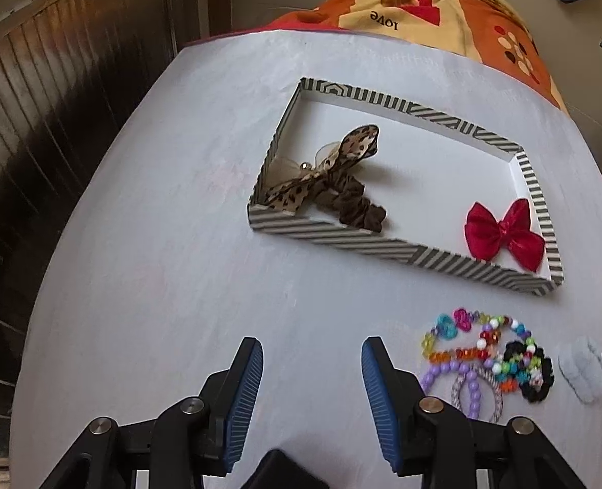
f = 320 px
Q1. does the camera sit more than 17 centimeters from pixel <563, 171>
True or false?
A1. True

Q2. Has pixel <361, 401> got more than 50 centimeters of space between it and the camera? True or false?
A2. False

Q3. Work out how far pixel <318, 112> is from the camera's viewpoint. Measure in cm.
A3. 37.9 centimeters

